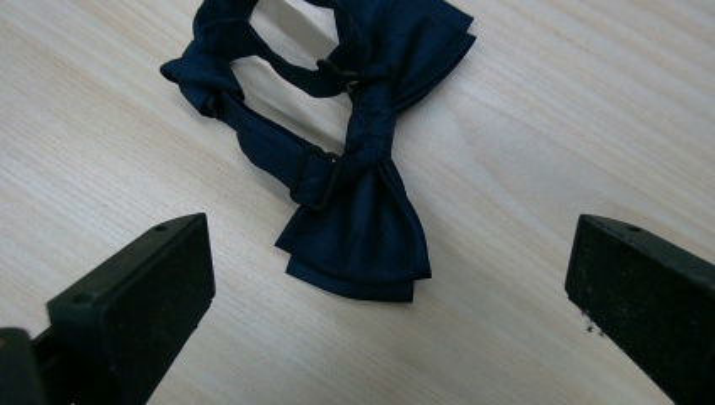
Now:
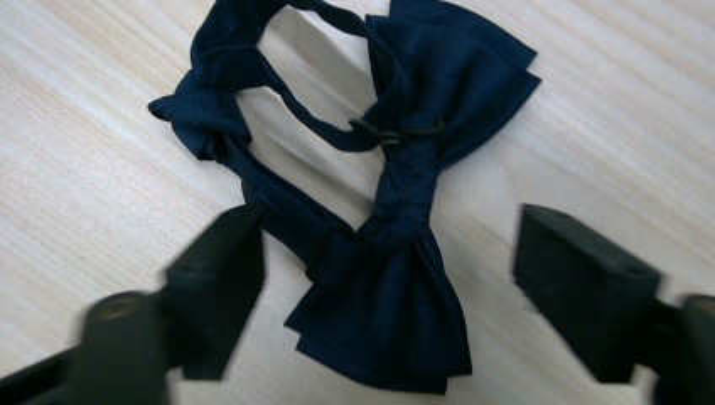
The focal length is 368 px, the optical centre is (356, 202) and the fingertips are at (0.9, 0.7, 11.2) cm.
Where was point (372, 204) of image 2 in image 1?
[343, 145]
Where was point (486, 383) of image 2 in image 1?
[447, 293]
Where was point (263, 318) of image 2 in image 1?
[257, 247]
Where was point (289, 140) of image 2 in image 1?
[275, 100]
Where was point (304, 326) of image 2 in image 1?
[292, 246]
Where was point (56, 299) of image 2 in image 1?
[84, 242]
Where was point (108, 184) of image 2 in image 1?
[127, 143]
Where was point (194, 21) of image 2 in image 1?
[195, 7]
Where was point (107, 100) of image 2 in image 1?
[125, 74]
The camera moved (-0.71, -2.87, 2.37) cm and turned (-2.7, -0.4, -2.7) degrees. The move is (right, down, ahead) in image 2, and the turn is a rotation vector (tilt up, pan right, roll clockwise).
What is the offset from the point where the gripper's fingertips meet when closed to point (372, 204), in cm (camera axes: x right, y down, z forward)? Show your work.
In image 1: (343, 145)
Lens distortion: small
Without the rotation = (343, 145) rotated by (2.7, 0.4, 2.7) degrees = (349, 127)
Disparity in y = 127 − 204 = -77 px
Pixels from centre = 127 − 202 = -75 px
Depth = (focal length × move down − pixels from centre × move ahead) / disparity = (368 × (-2.87) − (-75) × 2.37) / (-77) = (-1056.16 − (-177.75)) / (-77) = -878.41 / (-77) = 11.4 cm
Right of the camera = (x − centre x) × depth / focal length = (372 − 356) × 11.4 / 368 = 0.5 cm
Down from the camera = (y − centre y) × depth / focal length = (204 − 202) × 11.4 / 368 = 0.1 cm
From the fingertips = (right, down, depth) − fingertips = (0.5, 0.1, 11.4) − (0.9, 0.7, 11.2) = (-0.4, -0.6, 0.2) cm
Between the fingers? yes
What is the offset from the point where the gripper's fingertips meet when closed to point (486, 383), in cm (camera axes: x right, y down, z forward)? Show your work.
In image 1: (447, 293)
Lens distortion: small
Without the rotation = (447, 293) rotated by (2.7, 0.4, 2.7) degrees = (445, 279)
Disparity in y = 279 − 383 = -104 px
Pixels from centre = 279 − 202 = 77 px
Depth = (focal length × move down − pixels from centre × move ahead) / disparity = (368 × (-2.87) − 77 × 2.37) / (-104) = (-1056.16 − 182.49) / (-104) = -1238.65 / (-104) = 11.9 cm
Right of the camera = (x − centre x) × depth / focal length = (486 − 356) × 11.9 / 368 = 4.2 cm
Down from the camera = (y − centre y) × depth / focal length = (383 − 202) × 11.9 / 368 = 5.9 cm
From the fingertips = (right, down, depth) − fingertips = (4.2, 5.9, 11.9) − (0.9, 0.7, 11.2) = (3.3, 5.2, 0.7) cm
Between the fingers? no
